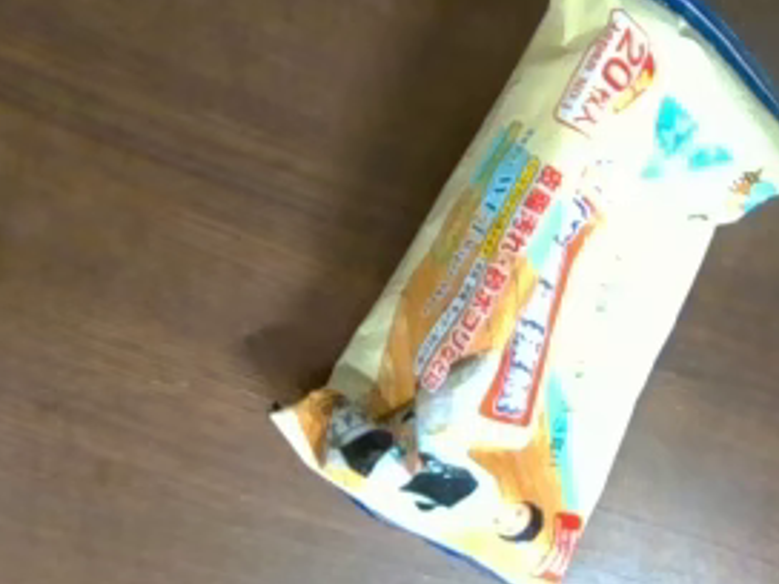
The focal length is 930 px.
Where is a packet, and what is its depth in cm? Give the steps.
Position in the image: (462, 422)
Opposite edges: (396, 523), (719, 20)
Apparent size = √((719 − 396)² + (523 − 20)²) = 598 px
Actual size ≈ 19.8 cm
Depth = focal length × actual size / apparent size = 930 × 19.8 / 598 = 30.8 cm
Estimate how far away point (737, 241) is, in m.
0.36
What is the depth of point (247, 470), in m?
0.35
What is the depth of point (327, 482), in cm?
35.2
